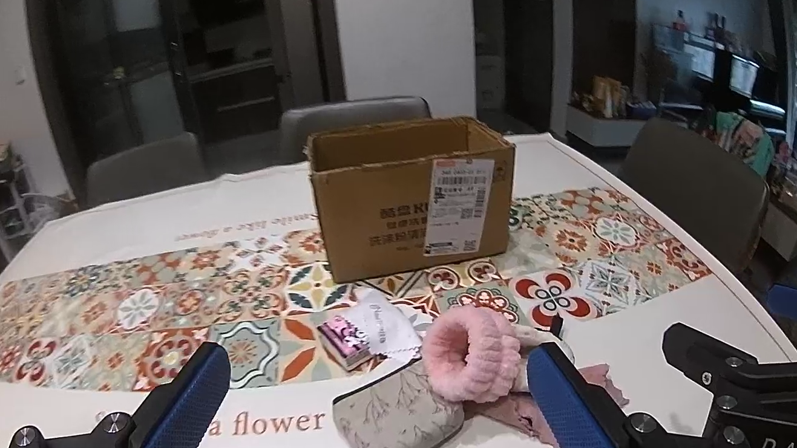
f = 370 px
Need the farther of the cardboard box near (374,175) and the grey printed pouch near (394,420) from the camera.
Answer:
the cardboard box
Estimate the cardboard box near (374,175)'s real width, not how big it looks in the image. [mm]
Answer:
231 millimeters
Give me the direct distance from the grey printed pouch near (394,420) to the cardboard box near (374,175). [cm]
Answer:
24.3 centimeters
